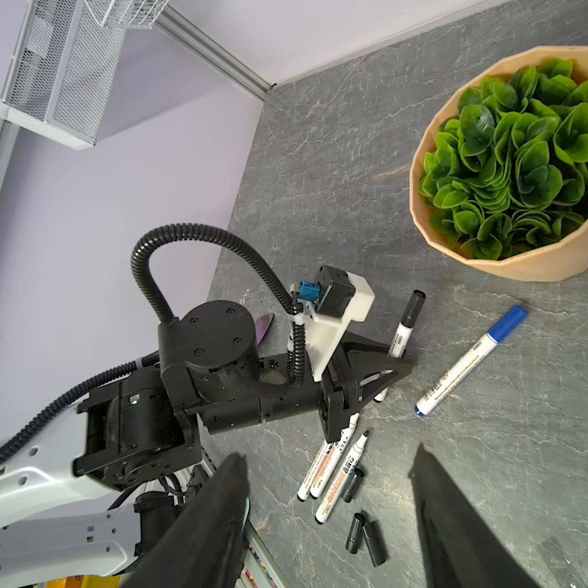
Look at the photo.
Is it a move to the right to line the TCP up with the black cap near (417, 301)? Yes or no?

yes

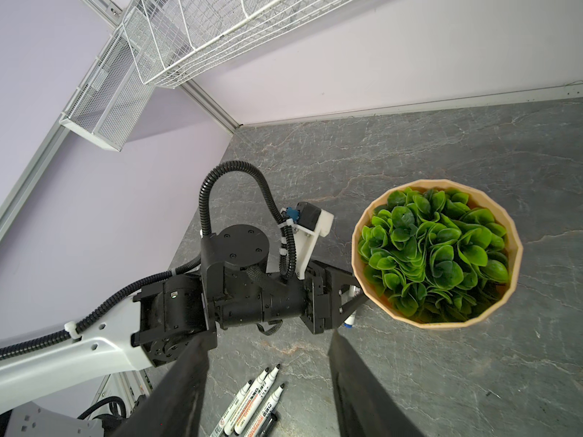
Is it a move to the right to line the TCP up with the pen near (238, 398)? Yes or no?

no

